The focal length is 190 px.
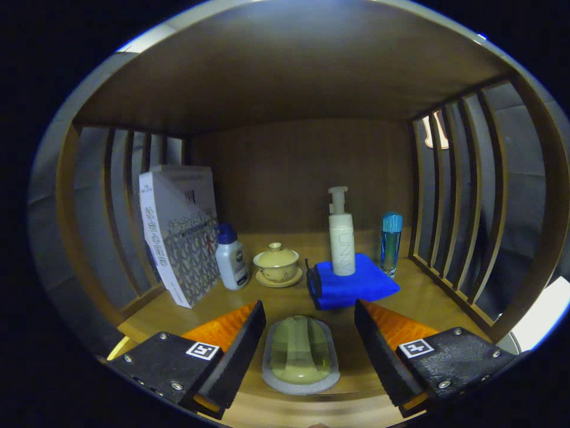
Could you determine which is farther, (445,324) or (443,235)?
(443,235)

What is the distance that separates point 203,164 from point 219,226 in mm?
208

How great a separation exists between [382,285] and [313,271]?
13.1 centimetres

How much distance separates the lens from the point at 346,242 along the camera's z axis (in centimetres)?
31.6

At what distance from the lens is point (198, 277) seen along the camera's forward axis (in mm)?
295

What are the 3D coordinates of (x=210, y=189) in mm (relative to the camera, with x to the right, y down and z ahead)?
(-148, -56, 362)

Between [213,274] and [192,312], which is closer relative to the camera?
[192,312]

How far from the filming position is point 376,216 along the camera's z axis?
0.378m

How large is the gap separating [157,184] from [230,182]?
202mm

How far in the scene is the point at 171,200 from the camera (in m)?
0.253

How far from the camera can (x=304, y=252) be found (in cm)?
41.7

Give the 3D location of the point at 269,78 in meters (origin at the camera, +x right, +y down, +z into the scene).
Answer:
(-0.026, -0.196, 0.188)

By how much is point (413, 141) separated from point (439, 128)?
3.78 inches

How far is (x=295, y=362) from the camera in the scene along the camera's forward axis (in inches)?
4.56

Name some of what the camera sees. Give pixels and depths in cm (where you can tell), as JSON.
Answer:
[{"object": "clear oval case", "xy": [301, 355]}, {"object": "blue cap", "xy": [226, 235], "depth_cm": 30.7}, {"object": "leaning book", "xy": [180, 238], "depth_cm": 26.8}, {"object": "slim blue bottle", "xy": [390, 244], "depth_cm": 29.3}, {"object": "saucer", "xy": [282, 284], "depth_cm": 31.2}, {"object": "folded blue cloth", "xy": [352, 284], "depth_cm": 27.9}]

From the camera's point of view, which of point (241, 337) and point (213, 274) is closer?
point (241, 337)

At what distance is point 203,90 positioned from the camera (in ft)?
0.627

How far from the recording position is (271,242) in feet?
1.398
